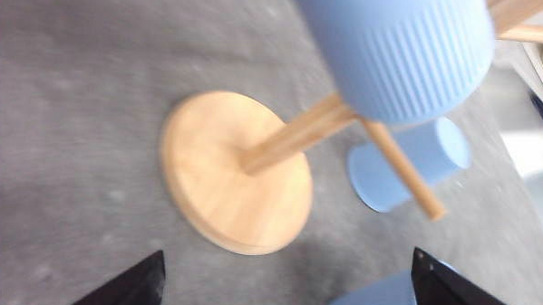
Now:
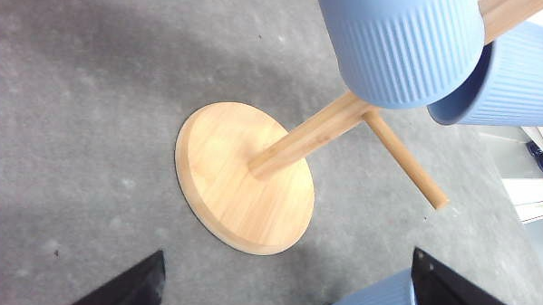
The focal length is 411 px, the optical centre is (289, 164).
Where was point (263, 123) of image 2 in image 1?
[255, 112]
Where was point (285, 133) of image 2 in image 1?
[278, 124]
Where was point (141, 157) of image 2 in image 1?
[129, 165]
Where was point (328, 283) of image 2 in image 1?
[331, 277]
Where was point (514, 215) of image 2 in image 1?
[520, 184]
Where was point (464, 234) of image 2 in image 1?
[467, 207]
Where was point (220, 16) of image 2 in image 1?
out of view
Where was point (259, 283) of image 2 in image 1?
[261, 285]
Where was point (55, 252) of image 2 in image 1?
[47, 278]
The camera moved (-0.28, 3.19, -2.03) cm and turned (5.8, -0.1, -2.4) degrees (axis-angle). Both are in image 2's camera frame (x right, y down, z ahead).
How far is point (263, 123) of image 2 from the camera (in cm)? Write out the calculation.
In image 1: (255, 112)
Lens distortion: small
Without the rotation = (255, 112) rotated by (-5.8, 0.1, 2.4) degrees = (257, 153)
Disparity in y = 153 - 123 = 30 px
Pixels from centre = 153 - 164 = -11 px
Depth = (focal length * move down - pixels from centre * move ahead) / disparity = (411 * 3.19 - (-11) * (-2.03)) / 30 = (1311.09 - 22.33) / 30 = 1288.76 / 30 = 43.0 cm
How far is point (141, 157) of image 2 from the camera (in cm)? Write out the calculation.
In image 1: (129, 165)
Lens distortion: small
Without the rotation = (129, 165) rotated by (-5.8, 0.1, 2.4) degrees = (128, 200)
Disparity in y = 200 - 157 = 43 px
Pixels from centre = 200 - 164 = 36 px
Depth = (focal length * move down - pixels from centre * move ahead) / disparity = (411 * 3.19 - 36 * (-2.03)) / 43 = (1311.09 - (-73.08)) / 43 = 1384.17 / 43 = 32.2 cm
